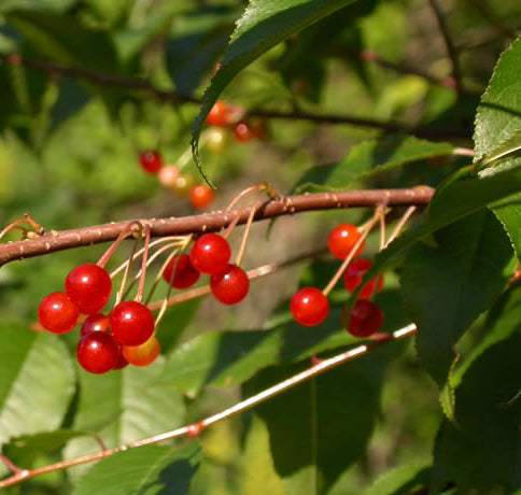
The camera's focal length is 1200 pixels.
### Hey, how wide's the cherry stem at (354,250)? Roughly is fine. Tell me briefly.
Something like 1 mm.

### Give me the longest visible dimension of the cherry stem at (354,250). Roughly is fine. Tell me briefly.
About 19 mm, I think.

